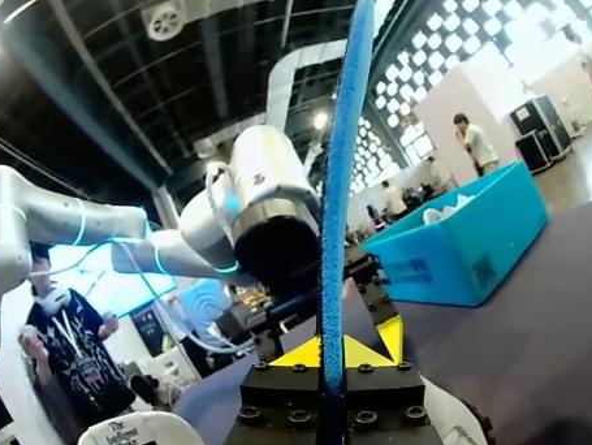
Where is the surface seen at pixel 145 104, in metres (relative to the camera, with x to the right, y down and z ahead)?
(-3.345, -2.541, 4.904)

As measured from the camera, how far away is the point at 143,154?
6.016 m

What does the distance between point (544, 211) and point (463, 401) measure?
1.477 feet

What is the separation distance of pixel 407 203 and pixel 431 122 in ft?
7.164

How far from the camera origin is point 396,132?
691.1 centimetres

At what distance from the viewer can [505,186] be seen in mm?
367

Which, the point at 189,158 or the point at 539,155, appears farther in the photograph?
the point at 189,158

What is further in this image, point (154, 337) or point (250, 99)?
point (250, 99)

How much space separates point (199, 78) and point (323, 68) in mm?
3081

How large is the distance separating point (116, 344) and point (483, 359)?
4.782 m

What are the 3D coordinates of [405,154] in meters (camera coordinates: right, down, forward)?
(2.936, -1.910, 6.905)

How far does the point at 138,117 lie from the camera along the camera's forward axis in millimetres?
5112

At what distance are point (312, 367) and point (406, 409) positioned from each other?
3.4 cm

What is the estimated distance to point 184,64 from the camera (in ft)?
14.955

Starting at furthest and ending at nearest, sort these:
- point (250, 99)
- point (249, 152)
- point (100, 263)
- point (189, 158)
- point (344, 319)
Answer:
point (189, 158), point (250, 99), point (100, 263), point (344, 319), point (249, 152)

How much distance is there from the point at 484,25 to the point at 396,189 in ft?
15.963

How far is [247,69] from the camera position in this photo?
17.853 feet

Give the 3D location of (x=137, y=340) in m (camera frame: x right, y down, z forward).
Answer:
(-2.880, 1.984, 3.925)

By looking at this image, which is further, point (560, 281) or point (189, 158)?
point (189, 158)

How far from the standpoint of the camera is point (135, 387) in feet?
8.126

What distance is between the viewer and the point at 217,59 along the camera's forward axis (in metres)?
4.792

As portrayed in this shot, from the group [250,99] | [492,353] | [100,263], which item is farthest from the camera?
[250,99]

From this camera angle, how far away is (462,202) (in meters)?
0.567
